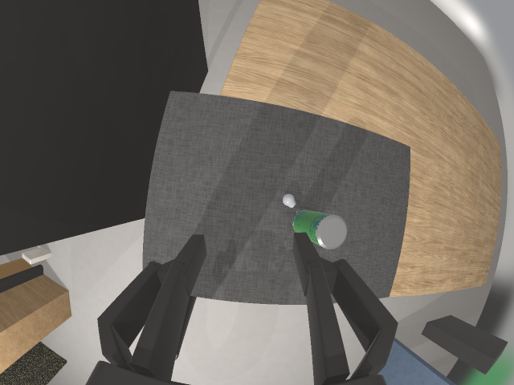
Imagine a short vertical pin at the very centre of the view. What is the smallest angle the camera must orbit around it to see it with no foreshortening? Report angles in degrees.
83 deg
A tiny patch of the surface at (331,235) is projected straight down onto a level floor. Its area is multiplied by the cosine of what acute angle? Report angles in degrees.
0 deg
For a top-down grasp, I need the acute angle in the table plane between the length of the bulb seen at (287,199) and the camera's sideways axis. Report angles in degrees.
49 deg
